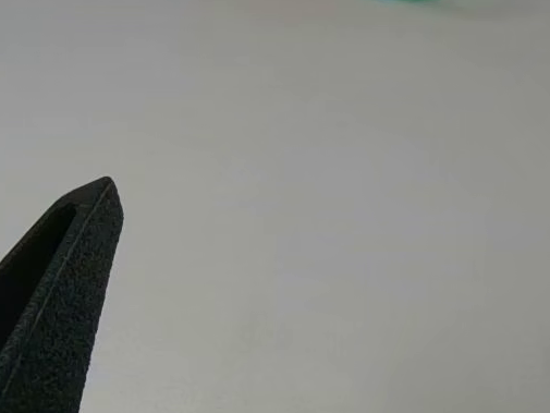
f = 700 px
Please tell me the depth of pixel [160, 205] as seen from the camera. Measure in centimetres. Round it.
31 cm

How far back from the lens is pixel [329, 349] in centimetres? Round it.
26 cm

At what distance from the camera does pixel [61, 245] appear in centimetres? Round it.
10 cm

Say how much deeper pixel [436, 213] sits than pixel [87, 271]. Measure in centimetres. Round it.
20 cm

Range to pixel [316, 92] in centimetres? Round it.
37 cm

